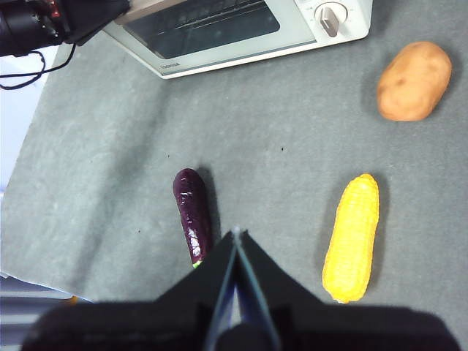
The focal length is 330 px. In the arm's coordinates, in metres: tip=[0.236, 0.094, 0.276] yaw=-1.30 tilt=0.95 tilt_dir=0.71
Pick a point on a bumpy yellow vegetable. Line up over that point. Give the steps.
Bumpy yellow vegetable: pixel (348, 259)
Spot straight below the gripper: (360, 297)
Gap right in the picture ~ -0.004 m
Gap up in the picture ~ 0.032 m
Picture right, in the arm's axes = (cos(yaw), sin(yaw)) = (cos(-1.30), sin(-1.30)) = (0.267, -0.964)
Picture up, in the arm's axes = (-sin(yaw), cos(yaw)) = (0.964, 0.267)
Move = gap right * picture right + gap up * picture up = -0.004 * (0.267, -0.964) + 0.032 * (0.964, 0.267) = (0.030, 0.012) m
New position = tip + move = (0.236, 0.094) + (0.030, 0.012) = (0.266, 0.106) m
Length of the move = sqrt(0.030**2 + 0.012**2) = 0.032 m
Lined up to begin with (within 0.02 m)? 0.032 >= 0.02, so no
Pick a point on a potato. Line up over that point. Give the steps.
Potato: pixel (413, 83)
Spot straight below the gripper: (360, 297)
Gap right in the picture ~ 0.087 m
Gap up in the picture ~ 0.195 m
Picture right, in the arm's axes = (cos(yaw), sin(yaw)) = (cos(-1.30), sin(-1.30)) = (0.267, -0.964)
Picture up, in the arm's axes = (-sin(yaw), cos(yaw)) = (0.964, 0.267)
Move = gap right * picture right + gap up * picture up = 0.087 * (0.267, -0.964) + 0.195 * (0.964, 0.267) = (0.211, -0.032) m
New position = tip + move = (0.236, 0.094) + (0.211, -0.032) = (0.447, 0.062) m
Length of the move = sqrt(0.211**2 + (-0.032)**2) = 0.213 m
Lined up to begin with (within 0.02 m)? 0.213 >= 0.02, so no
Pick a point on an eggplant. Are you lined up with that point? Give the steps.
Eggplant: pixel (189, 188)
Spot straight below the gripper: (360, 297)
Gap right in the picture ~ -0.211 m
Gap up in the picture ~ 0.152 m
Picture right, in the arm's axes = (cos(yaw), sin(yaw)) = (cos(-1.30), sin(-1.30)) = (0.267, -0.964)
Picture up, in the arm's axes = (-sin(yaw), cos(yaw)) = (0.964, 0.267)
Move = gap right * picture right + gap up * picture up = -0.211 * (0.267, -0.964) + 0.152 * (0.964, 0.267) = (0.090, 0.244) m
New position = tip + move = (0.236, 0.094) + (0.090, 0.244) = (0.326, 0.338) m
Length of the move = sqrt(0.090**2 + 0.244**2) = 0.260 m
Lined up (within 0.02 m)? 0.260 >= 0.02, so no
